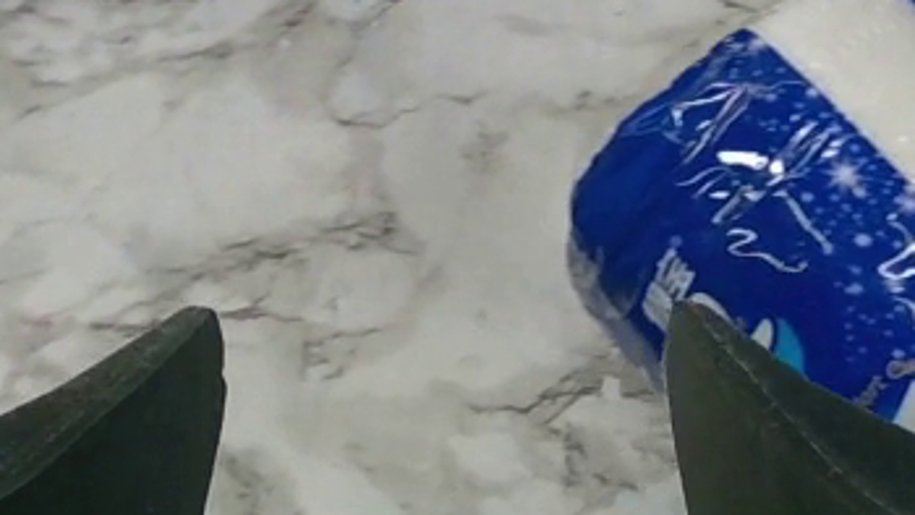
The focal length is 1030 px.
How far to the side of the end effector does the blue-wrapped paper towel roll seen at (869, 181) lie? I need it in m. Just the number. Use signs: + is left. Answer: -0.074
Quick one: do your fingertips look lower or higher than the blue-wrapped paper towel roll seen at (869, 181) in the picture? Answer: lower
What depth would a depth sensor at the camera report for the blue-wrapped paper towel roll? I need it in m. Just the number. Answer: 0.181
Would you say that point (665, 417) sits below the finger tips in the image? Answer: yes
